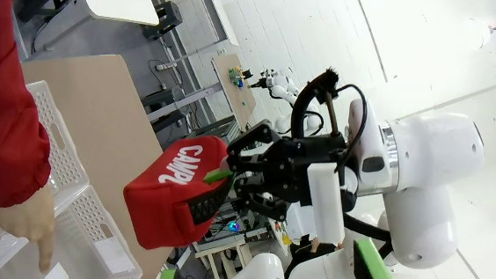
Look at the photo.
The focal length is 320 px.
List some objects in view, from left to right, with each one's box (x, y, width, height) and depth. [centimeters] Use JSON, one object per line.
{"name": "black chair", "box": [141, 1, 42, 39], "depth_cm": 299.5}
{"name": "black chair", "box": [141, 86, 44, 48], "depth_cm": 241.9}
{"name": "white table", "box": [268, 217, 22, 40], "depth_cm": 270.5}

